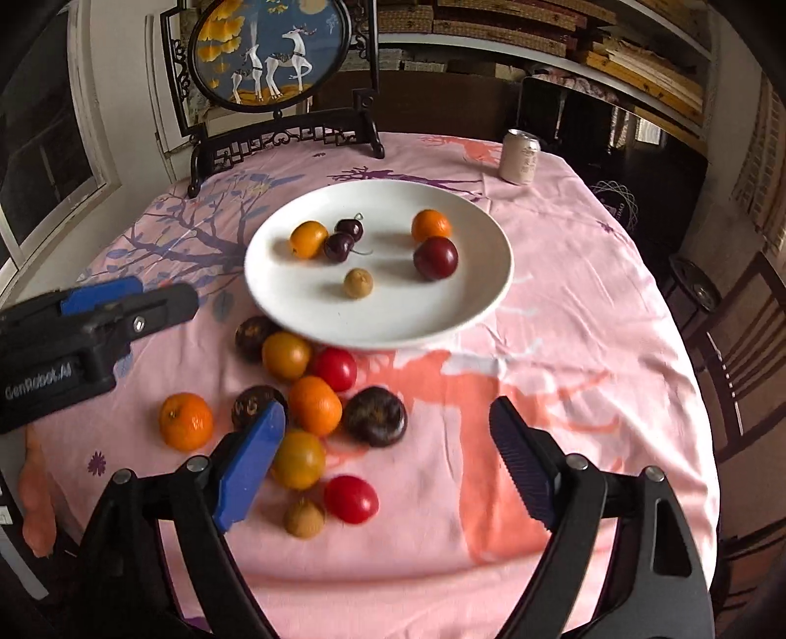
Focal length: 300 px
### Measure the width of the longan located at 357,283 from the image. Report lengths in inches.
Approx. 1.0 in.

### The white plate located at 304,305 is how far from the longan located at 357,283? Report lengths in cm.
Approx. 5.2 cm.

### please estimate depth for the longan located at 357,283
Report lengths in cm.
Approx. 24.4 cm.

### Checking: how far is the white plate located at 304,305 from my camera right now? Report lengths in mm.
Approx. 256 mm.

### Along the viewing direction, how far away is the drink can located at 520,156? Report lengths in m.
Approx. 0.406 m.

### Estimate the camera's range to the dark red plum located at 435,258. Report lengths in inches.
Approx. 10.0 in.

